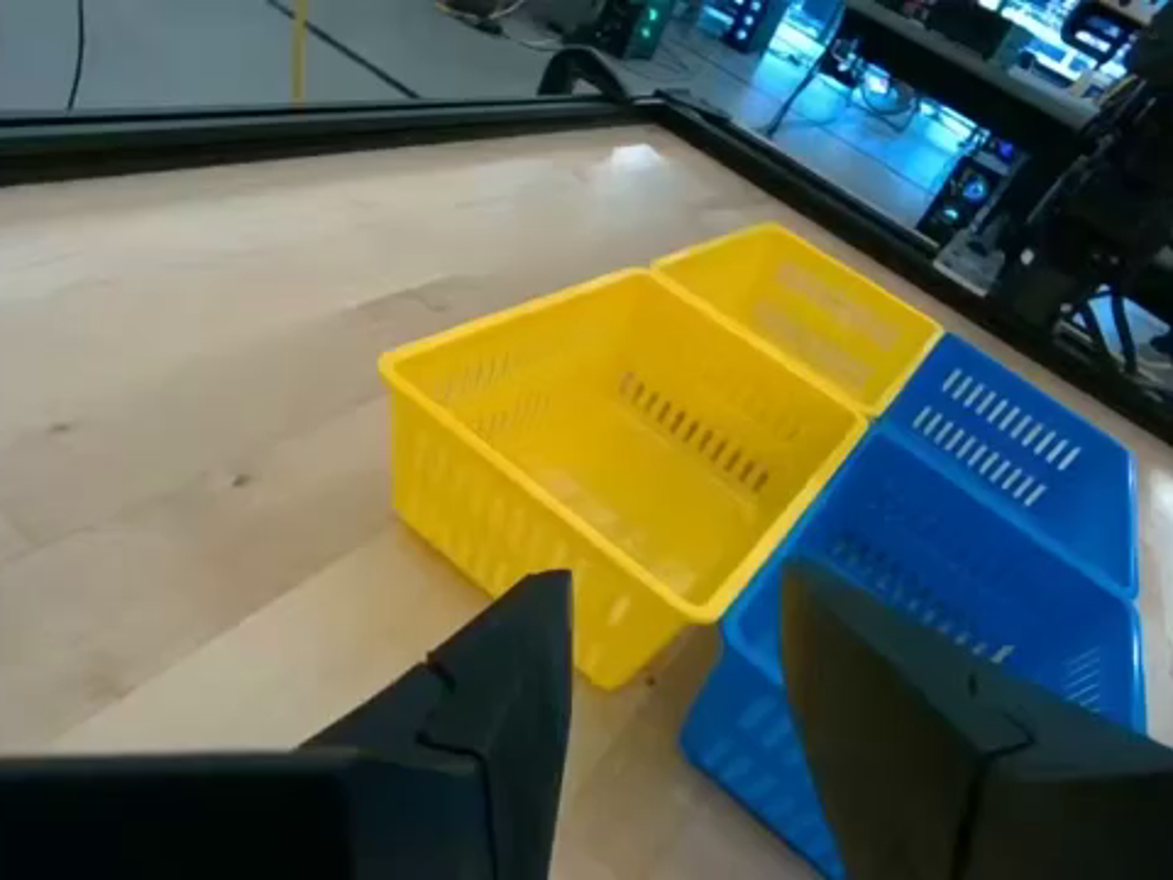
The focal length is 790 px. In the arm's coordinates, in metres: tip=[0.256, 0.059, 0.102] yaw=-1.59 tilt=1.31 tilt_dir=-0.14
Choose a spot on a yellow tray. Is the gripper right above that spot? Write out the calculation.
Yellow tray: pixel (621, 448)
Spot straight below the gripper: below the picture
Offset right in the picture ~ 0.044 m
Offset up in the picture ~ 0.182 m
Picture right, in the arm's axes = (cos(yaw), sin(yaw)) = (cos(-1.59), sin(-1.59)) = (-0.019, -1.000)
Picture up, in the arm's axes = (-sin(yaw), cos(yaw)) = (1.000, -0.019)
Move = offset right * picture right + offset up * picture up = 0.044 * (-0.019, -1.000) + 0.182 * (1.000, -0.019) = (0.181, -0.047) m
New position = tip + move = (0.256, 0.059) + (0.181, -0.047) = (0.437, 0.012) m
Distance to move = sqrt(0.181**2 + (-0.047)**2) = 0.187 m
Lined up (within 0.02 m)? 0.187 >= 0.02, so no
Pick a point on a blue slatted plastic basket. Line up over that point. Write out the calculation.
Blue slatted plastic basket: pixel (968, 517)
Spot straight below the gripper: below the picture
Offset right in the picture ~ 0.161 m
Offset up in the picture ~ 0.141 m
Picture right, in the arm's axes = (cos(yaw), sin(yaw)) = (cos(-1.59), sin(-1.59)) = (-0.019, -1.000)
Picture up, in the arm's axes = (-sin(yaw), cos(yaw)) = (1.000, -0.019)
Move = offset right * picture right + offset up * picture up = 0.161 * (-0.019, -1.000) + 0.141 * (1.000, -0.019) = (0.138, -0.164) m
New position = tip + move = (0.256, 0.059) + (0.138, -0.164) = (0.394, -0.105) m
Distance to move = sqrt(0.138**2 + (-0.164)**2) = 0.214 m
Already lined up (within 0.02 m)? 0.214 >= 0.02, so no
